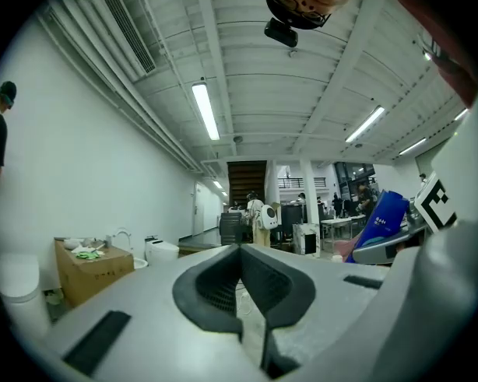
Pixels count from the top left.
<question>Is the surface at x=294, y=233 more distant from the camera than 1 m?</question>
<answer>yes</answer>
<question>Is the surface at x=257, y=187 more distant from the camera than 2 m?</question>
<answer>yes</answer>
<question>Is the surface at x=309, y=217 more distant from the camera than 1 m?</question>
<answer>yes</answer>
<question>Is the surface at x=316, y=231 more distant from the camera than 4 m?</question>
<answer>no</answer>
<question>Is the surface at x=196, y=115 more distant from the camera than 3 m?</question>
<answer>no</answer>
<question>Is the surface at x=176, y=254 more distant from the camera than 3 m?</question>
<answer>no</answer>
